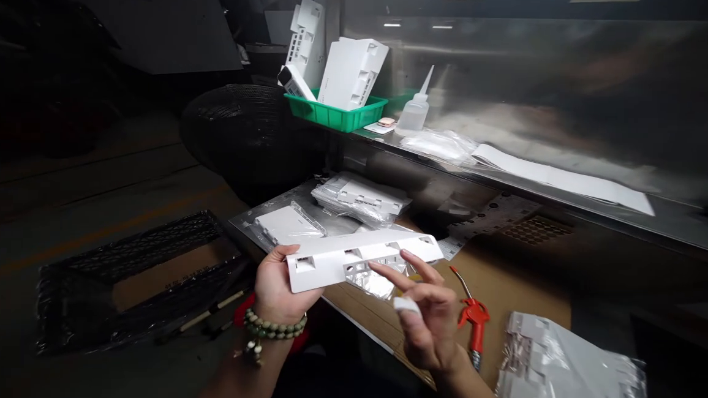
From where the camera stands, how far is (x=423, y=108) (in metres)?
0.460

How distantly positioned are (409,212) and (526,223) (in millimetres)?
352

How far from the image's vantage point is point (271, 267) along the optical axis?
0.235 meters

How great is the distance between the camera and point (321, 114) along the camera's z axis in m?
0.504

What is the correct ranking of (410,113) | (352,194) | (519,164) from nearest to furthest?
(519,164) < (410,113) < (352,194)

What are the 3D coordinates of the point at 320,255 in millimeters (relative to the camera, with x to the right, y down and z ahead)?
(-43, 96, 246)

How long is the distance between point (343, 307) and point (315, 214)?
42.5cm

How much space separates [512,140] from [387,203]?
387 millimetres

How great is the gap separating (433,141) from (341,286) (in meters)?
0.571

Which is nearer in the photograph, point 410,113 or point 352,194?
point 410,113

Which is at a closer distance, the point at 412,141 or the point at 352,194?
the point at 412,141

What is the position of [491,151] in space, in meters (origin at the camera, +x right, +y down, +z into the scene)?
(0.322, -0.146, 0.451)

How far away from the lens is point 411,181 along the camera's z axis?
2.621 ft

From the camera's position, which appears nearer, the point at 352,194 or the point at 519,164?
the point at 519,164

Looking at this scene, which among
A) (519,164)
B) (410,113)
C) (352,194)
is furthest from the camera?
(352,194)

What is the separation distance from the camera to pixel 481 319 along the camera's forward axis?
50.5 centimetres

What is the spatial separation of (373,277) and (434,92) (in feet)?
2.332

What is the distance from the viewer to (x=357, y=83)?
1.485ft

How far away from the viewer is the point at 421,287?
186 mm

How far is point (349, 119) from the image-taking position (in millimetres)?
478

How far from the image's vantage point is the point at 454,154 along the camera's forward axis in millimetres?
440

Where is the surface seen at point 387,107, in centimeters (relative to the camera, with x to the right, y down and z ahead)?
(10.2, -37.1, 58.5)

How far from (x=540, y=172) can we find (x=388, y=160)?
1.598 ft
